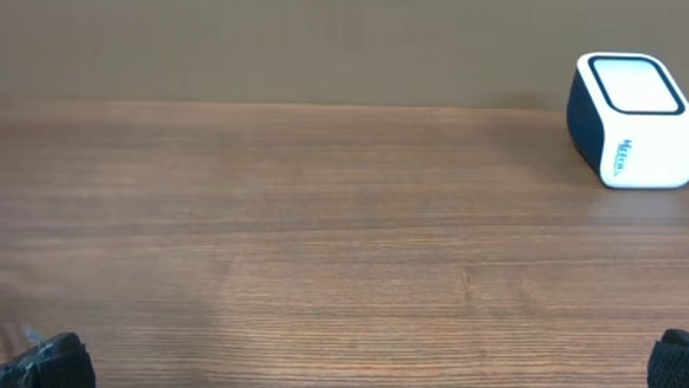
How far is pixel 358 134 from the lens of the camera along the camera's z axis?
559 mm

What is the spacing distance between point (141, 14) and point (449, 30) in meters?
0.327

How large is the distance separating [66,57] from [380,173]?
377 mm

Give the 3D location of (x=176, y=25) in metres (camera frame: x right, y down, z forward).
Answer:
(-0.178, -0.179, 0.579)

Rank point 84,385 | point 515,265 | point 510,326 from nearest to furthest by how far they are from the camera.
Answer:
point 84,385, point 510,326, point 515,265

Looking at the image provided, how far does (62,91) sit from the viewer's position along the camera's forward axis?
624mm

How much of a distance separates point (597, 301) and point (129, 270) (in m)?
0.317

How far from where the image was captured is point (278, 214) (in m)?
0.437

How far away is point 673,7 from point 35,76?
70.2 centimetres

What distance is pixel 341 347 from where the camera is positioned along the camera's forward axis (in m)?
0.325

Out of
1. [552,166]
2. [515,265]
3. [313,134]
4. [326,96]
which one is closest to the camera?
[515,265]

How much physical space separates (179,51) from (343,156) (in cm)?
22.8

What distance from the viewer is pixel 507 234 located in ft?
1.366

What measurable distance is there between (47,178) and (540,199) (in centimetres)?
42.6

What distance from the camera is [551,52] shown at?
1.915 ft

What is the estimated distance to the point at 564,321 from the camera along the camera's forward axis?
340 millimetres

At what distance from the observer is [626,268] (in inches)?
15.02

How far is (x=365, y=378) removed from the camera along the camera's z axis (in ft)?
1.000

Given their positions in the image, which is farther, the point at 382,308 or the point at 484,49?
the point at 484,49

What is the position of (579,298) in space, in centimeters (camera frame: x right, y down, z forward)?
(15.7, 7.0, 35.7)

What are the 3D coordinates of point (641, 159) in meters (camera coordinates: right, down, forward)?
(0.257, -0.030, 0.454)

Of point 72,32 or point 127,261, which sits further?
point 72,32
